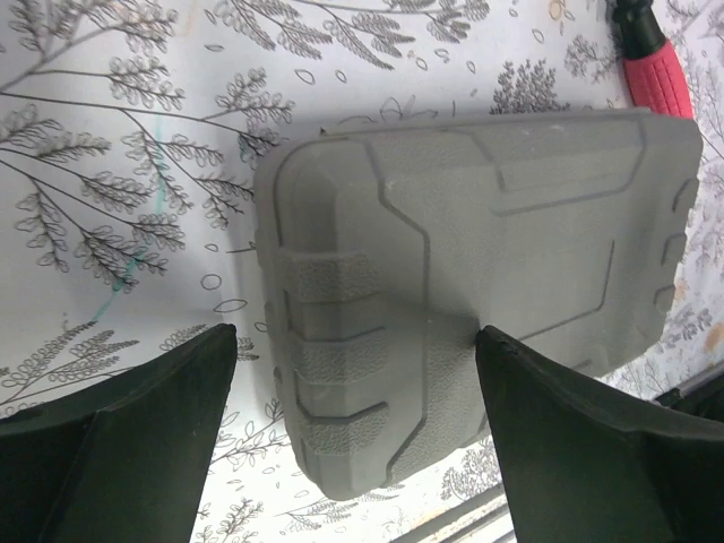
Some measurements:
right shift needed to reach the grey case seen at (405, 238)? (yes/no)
yes
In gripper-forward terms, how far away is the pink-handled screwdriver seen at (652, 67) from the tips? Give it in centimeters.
Looking down the gripper's axis, the fingertips are behind the pink-handled screwdriver seen at (652, 67) by 12.9 cm.
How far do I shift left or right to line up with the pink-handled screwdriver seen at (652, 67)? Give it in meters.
The lateral shift required before the jaws line up with the pink-handled screwdriver seen at (652, 67) is 0.142 m to the right.
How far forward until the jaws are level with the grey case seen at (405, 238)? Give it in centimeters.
The approach depth from the fingertips to the grey case seen at (405, 238) is about 0.5 cm.
